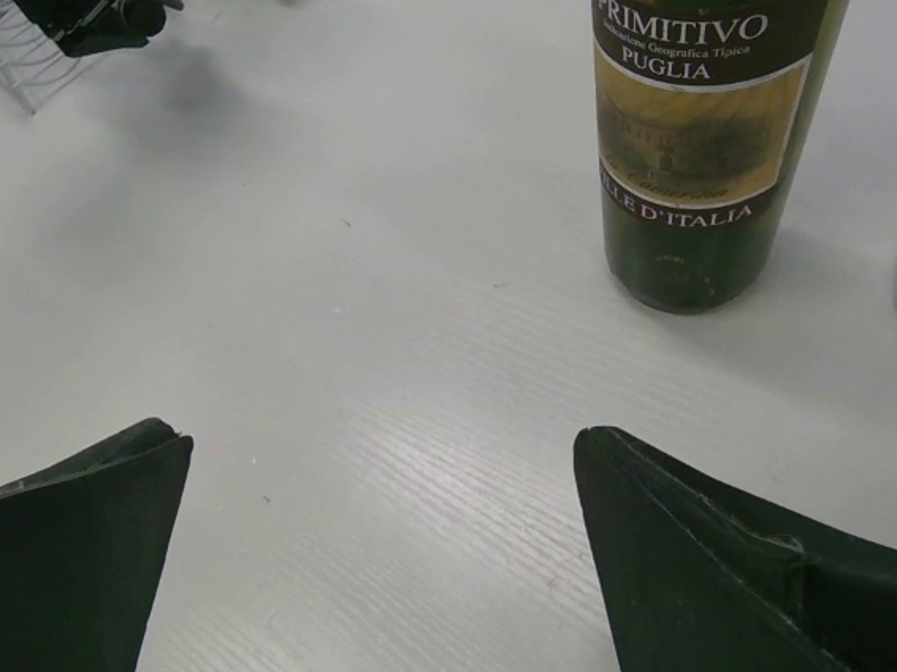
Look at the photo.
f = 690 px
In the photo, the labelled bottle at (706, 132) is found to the right of the gripper.
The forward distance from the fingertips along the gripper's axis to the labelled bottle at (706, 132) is 11.2 centimetres.
